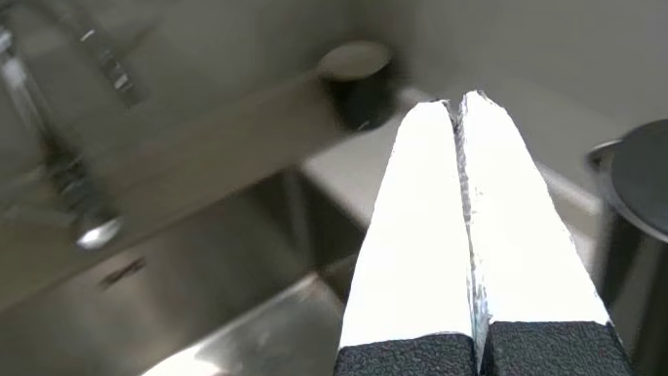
Point x=627, y=202 and point x=152, y=223: which one is nearer to the camera? Tell me briefly. -> Point x=627, y=202.
Report the depth value at the sink seen at x=93, y=342. (in inches) Tell me briefly. -> Approximately 32 in.
distance from point x=174, y=239 to point x=29, y=307, in inches? Tell me briefly. -> About 7 in, straight-line.
